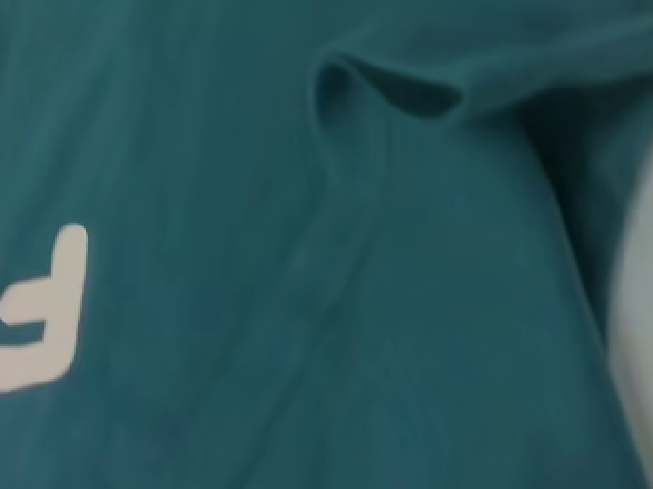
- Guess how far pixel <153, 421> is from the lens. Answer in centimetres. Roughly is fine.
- 30 centimetres
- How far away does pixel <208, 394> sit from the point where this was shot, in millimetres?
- 296 millimetres
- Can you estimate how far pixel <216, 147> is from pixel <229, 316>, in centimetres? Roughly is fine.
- 5 centimetres
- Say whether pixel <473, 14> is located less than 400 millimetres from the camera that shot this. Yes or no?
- yes
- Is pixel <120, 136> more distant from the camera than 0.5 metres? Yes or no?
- no
